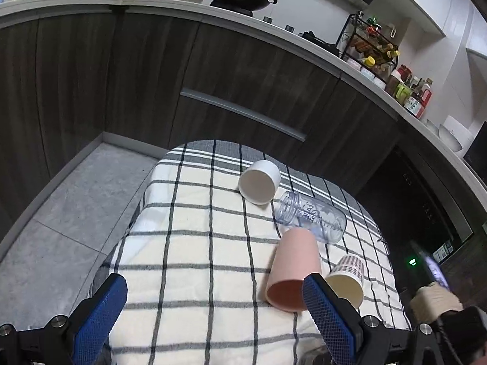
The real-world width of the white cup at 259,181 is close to 0.064 m.
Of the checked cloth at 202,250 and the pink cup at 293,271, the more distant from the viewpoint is the checked cloth.
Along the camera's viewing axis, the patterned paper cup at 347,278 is 0.264 m out.
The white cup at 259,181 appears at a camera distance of 0.373 m.
